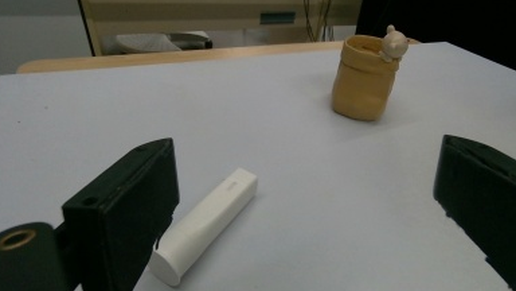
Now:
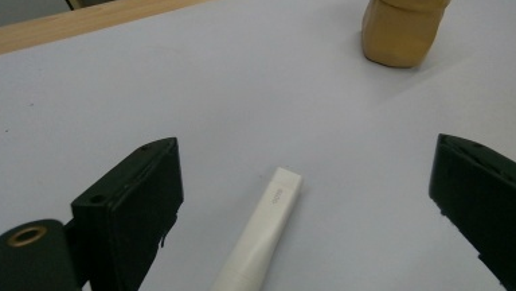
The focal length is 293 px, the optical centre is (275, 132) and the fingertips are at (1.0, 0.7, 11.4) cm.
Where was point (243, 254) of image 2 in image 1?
[192, 223]
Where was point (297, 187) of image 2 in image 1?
[251, 184]
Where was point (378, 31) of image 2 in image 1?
[341, 87]
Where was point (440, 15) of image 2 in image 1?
[390, 78]
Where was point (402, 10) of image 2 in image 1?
[359, 71]
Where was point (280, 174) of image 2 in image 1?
[238, 172]
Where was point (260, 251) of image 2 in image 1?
[207, 225]
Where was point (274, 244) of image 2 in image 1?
[221, 227]
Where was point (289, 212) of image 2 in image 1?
[242, 204]
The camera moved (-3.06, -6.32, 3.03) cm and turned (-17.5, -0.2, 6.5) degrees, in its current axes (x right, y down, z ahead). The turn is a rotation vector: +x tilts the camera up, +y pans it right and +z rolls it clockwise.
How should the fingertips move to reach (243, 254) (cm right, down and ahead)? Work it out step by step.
In image 1: (192, 223)
Lens distortion: small
Without the rotation = (192, 223) rotated by (17.5, 0.2, -6.5) degrees = (203, 139)
Disparity in y = 139 - 254 = -115 px
Pixels from centre = 139 - 132 = 7 px
Depth = (focal length * move down - pixels from centre * move ahead) / disparity = (293 * (-6.32) - 7 * 3.03) / (-115) = (-1851.76 - 21.21) / (-115) = -1872.97 / (-115) = 16.3 cm
Right of the camera = (x - centre x) * depth / focal length = (243 - 275) * 16.3 / 293 = -1.8 cm
Down from the camera = (y - centre y) * depth / focal length = (254 - 132) * 16.3 / 293 = 6.8 cm
Offset = (right, down, depth) - fingertips = (-1.8, 6.8, 16.3) - (1.0, 0.7, 11.4) = (-2.8, 6.1, 4.9) cm
Would the fingertips close on that exact spot? no
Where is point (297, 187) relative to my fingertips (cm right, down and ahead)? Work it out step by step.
In image 1: (251, 184)
Lens distortion: small
Without the rotation = (251, 184) rotated by (17.5, 0.2, -6.5) degrees = (253, 96)
Disparity in y = 96 - 187 = -91 px
Pixels from centre = 96 - 132 = -36 px
Depth = (focal length * move down - pixels from centre * move ahead) / disparity = (293 * (-6.32) - (-36) * 3.03) / (-91) = (-1851.76 - (-109.08)) / (-91) = -1742.68 / (-91) = 19.2 cm
Right of the camera = (x - centre x) * depth / focal length = (297 - 275) * 19.2 / 293 = 1.4 cm
Down from the camera = (y - centre y) * depth / focal length = (187 - 132) * 19.2 / 293 = 3.6 cm
Offset = (right, down, depth) - fingertips = (1.4, 3.6, 19.2) - (1.0, 0.7, 11.4) = (0.4, 2.9, 7.8) cm
Would the fingertips close on that exact spot? no
